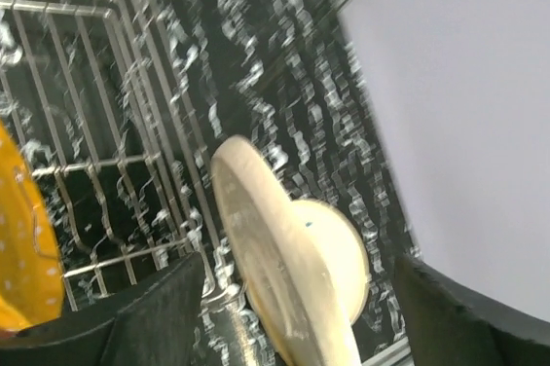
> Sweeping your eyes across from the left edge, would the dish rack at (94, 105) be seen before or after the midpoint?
before
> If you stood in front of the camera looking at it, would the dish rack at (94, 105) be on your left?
no
